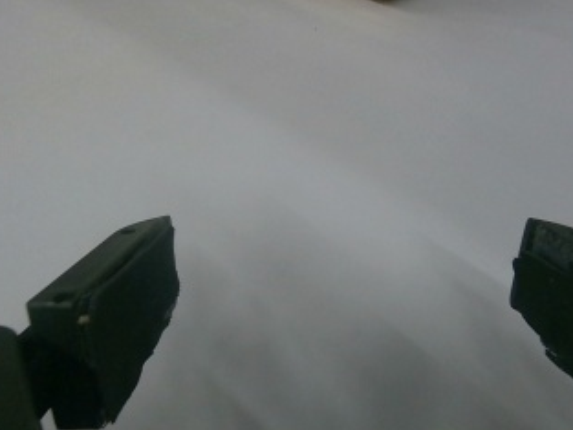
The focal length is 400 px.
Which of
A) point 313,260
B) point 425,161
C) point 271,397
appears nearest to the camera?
point 271,397

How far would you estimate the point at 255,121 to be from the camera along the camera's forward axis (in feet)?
0.57

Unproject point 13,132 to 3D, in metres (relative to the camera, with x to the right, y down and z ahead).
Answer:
(-0.109, -0.033, 0.163)

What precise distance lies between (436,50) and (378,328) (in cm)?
16.7

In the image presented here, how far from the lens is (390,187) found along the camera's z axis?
0.15 meters

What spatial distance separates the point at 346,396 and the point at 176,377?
4.6cm

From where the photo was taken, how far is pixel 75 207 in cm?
14.2

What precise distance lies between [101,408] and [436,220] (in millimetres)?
120

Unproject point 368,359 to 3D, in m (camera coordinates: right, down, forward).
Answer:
(0.024, 0.042, 0.113)

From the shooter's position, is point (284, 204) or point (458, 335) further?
point (284, 204)

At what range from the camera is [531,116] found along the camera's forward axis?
184 mm

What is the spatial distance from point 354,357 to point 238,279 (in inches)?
1.68

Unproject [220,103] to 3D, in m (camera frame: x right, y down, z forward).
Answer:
(-0.029, -0.050, 0.179)

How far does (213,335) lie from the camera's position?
116mm

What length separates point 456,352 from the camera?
11.5 cm

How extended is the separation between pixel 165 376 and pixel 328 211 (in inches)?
2.96

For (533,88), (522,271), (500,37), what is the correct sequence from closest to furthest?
1. (522,271)
2. (533,88)
3. (500,37)

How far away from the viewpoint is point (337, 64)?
20.2 centimetres

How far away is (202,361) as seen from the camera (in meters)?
0.11

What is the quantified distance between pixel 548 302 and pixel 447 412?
0.05 metres

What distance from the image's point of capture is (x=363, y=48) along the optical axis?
21.3 centimetres

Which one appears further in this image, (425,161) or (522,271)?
(425,161)

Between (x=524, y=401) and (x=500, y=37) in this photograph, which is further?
(x=500, y=37)
